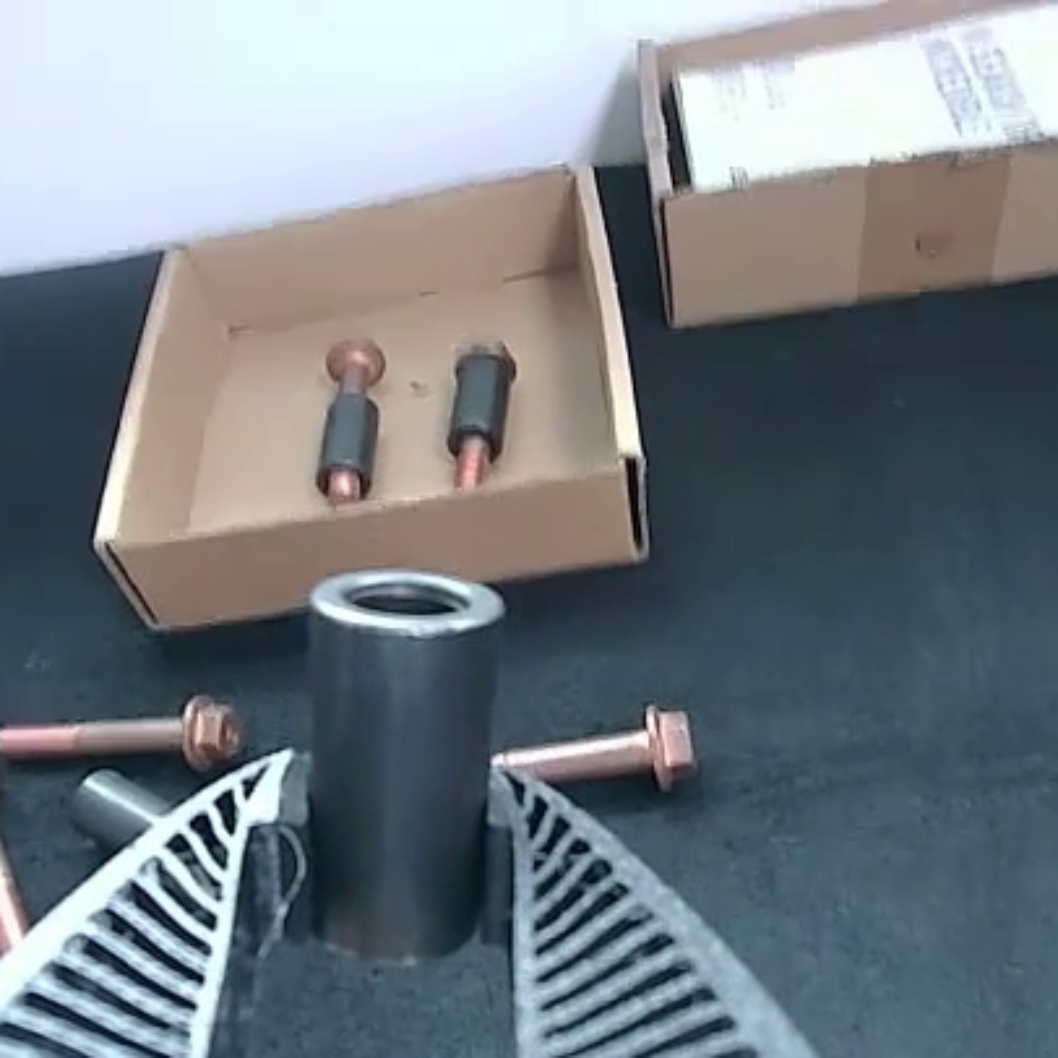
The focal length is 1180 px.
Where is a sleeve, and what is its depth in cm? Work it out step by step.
Position in the image: (402, 689)
Opposite edges: (406, 571), (406, 960)
Span in pixels = 960 − 571 = 389 px
Actual span ≈ 4.2 cm
Distance = focal length × actual span ÷ span in pixels = 1180 × 4.2 ÷ 389 = 12.7 cm
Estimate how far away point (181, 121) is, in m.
0.47
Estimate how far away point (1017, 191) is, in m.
0.36
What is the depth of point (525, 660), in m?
0.33
